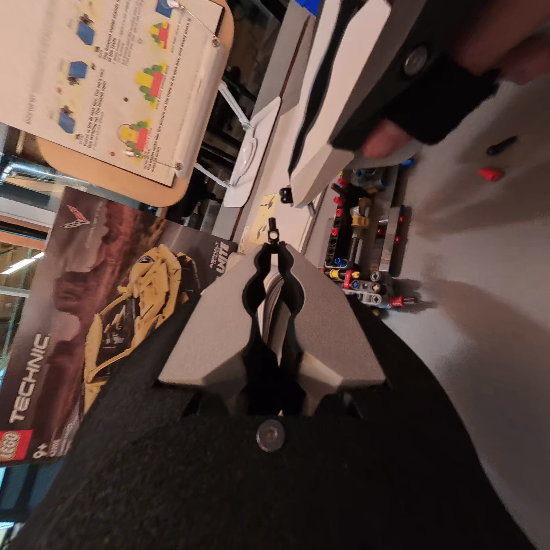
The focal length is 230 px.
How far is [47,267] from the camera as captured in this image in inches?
12.36

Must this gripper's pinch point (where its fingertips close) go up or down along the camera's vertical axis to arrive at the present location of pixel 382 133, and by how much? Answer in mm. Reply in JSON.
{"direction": "up", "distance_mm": 44}

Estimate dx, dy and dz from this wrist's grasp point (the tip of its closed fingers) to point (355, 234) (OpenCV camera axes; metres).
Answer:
(0.069, -0.020, 0.045)

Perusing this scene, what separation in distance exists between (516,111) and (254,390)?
27.8 centimetres

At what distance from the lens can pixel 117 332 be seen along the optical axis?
35.5cm

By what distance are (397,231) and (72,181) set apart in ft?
16.108

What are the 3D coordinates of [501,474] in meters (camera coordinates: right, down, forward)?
(0.104, 0.092, 0.106)

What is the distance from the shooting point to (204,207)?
3836mm

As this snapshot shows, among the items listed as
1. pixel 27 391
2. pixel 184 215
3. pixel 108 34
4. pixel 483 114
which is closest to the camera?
pixel 483 114

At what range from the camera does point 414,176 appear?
0.580 ft

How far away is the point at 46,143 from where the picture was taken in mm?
370

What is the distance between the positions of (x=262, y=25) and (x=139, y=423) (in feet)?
14.889

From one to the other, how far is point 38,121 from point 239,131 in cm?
270.1

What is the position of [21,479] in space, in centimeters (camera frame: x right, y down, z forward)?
(-106.6, 86.2, 97.2)

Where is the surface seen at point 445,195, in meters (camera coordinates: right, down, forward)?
(0.115, -0.054, 0.155)

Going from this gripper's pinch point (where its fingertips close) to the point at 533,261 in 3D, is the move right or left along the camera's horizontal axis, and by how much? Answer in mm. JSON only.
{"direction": "right", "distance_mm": 128}

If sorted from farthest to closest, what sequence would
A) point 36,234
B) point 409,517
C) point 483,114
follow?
point 36,234 → point 483,114 → point 409,517

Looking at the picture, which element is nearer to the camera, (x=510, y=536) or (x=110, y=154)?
(x=510, y=536)

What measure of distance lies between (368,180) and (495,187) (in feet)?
0.267

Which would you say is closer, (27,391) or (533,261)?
(533,261)

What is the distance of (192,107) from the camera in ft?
1.224

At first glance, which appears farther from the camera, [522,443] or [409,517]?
[522,443]

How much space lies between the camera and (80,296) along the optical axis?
1.087ft

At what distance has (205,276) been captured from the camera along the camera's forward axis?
41.7 cm

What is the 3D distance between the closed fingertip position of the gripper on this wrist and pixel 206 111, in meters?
0.362

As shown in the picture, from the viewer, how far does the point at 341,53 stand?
0.089m

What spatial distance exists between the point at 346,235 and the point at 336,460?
6.57 inches
